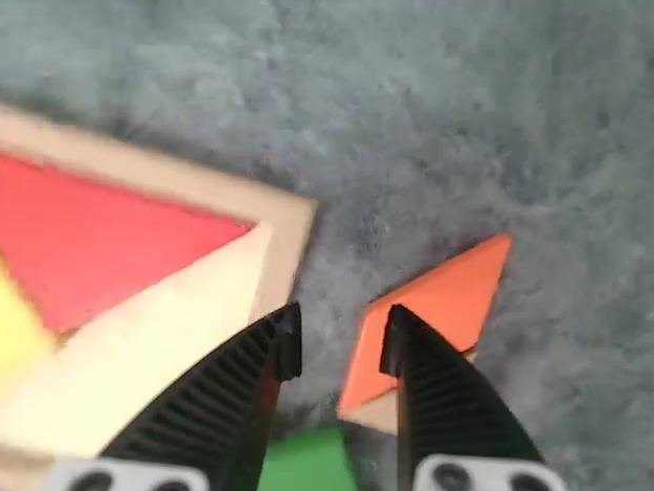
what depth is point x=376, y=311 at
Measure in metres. 0.147 metres.
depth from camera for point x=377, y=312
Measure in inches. 5.8 inches.
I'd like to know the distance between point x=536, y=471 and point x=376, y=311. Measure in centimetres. 7.5 centimetres.
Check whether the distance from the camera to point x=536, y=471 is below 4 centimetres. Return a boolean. False
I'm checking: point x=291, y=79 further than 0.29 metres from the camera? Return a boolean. False
